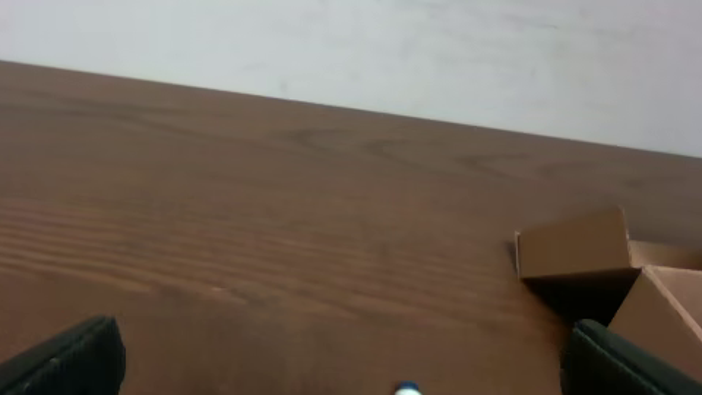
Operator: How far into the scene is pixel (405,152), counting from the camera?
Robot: 541 mm
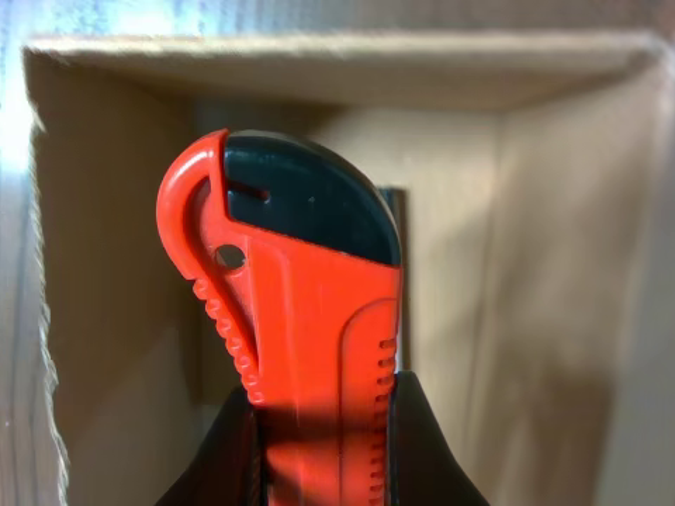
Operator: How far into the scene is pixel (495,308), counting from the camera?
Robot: 200 mm
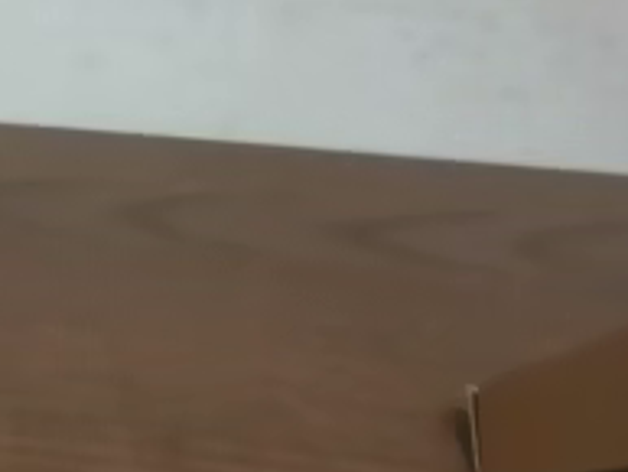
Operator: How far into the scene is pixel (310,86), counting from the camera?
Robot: 629 mm
